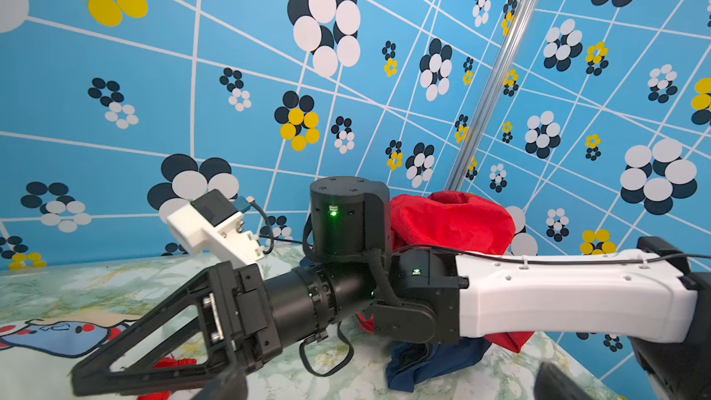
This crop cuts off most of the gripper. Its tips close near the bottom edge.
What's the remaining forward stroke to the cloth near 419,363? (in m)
0.263 m
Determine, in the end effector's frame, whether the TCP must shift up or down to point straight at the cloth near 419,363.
down
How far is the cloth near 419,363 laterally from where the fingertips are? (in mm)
right by 55 mm
